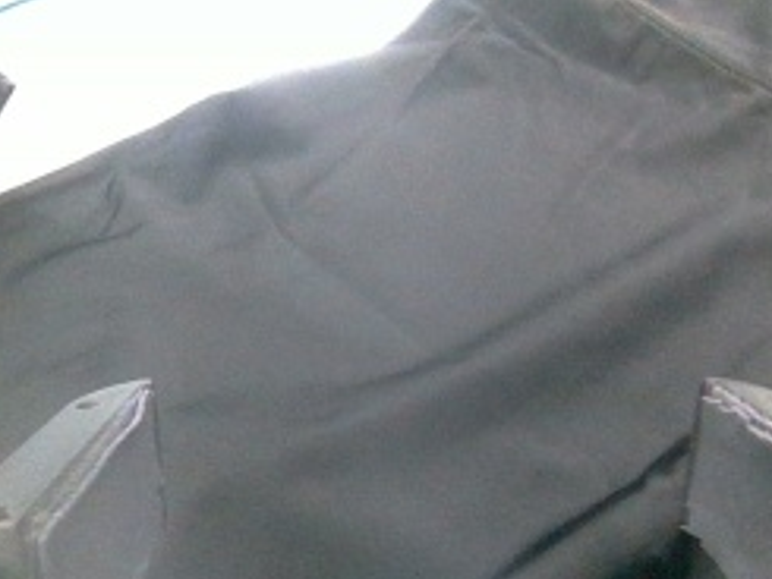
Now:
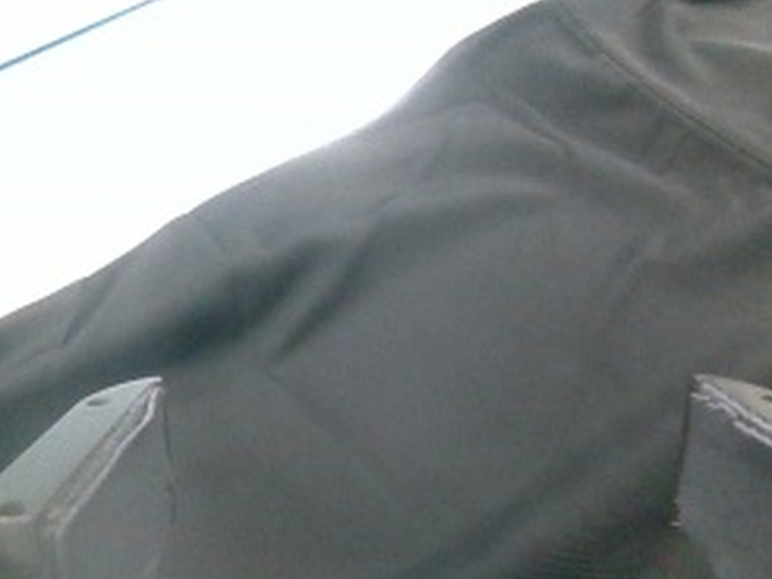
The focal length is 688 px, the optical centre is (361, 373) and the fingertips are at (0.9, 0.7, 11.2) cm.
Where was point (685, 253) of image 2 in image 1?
[656, 144]
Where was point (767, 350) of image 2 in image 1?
[721, 218]
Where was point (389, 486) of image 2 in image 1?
[386, 316]
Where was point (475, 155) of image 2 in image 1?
[470, 66]
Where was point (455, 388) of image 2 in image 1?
[446, 246]
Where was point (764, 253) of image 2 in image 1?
[726, 144]
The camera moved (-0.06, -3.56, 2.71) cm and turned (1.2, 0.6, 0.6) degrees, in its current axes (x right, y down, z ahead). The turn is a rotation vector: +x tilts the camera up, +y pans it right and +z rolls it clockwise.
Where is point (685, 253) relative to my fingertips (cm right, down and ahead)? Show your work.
Match in image 1: (656, 144)
Lens distortion: small
With the camera's turn undone = (656, 144) rotated by (-1.2, -0.6, -0.6) degrees = (643, 158)
Disparity in y = 158 - 253 = -95 px
Pixels from centre = 158 - 373 = -215 px
Depth = (focal length · move down - pixels from centre · move ahead) / disparity = (688 · (-3.56) - (-215) · 2.71) / (-95) = (-2449.28 - (-582.65)) / (-95) = -1866.63 / (-95) = 19.6 cm
Right of the camera = (x - centre x) · depth / focal length = (685 - 361) · 19.6 / 688 = 9.2 cm
Down from the camera = (y - centre y) · depth / focal length = (253 - 373) · 19.6 / 688 = -3.4 cm
From the fingertips = (right, down, depth) - fingertips = (9.2, -3.4, 19.6) - (0.9, 0.7, 11.2) = (8.3, -4.1, 8.4) cm
Would the fingertips close on that exact spot? no
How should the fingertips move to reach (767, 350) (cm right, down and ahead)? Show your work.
Match in image 1: (721, 218)
Lens distortion: small
With the camera's turn undone = (721, 218) rotated by (-1.2, -0.6, -0.6) degrees = (709, 230)
Disparity in y = 230 - 350 = -120 px
Pixels from centre = 230 - 373 = -143 px
Depth = (focal length · move down - pixels from centre · move ahead) / disparity = (688 · (-3.56) - (-143) · 2.71) / (-120) = (-2449.28 - (-387.53)) / (-120) = -2061.75 / (-120) = 17.2 cm
Right of the camera ≈ 10.3 cm
Down from the camera ≈ -0.6 cm
From the fingertips = (right, down, depth) - fingertips = (10.3, -0.6, 17.2) - (0.9, 0.7, 11.2) = (9.4, -1.3, 6.0) cm
Would the fingertips close on that exact spot? no
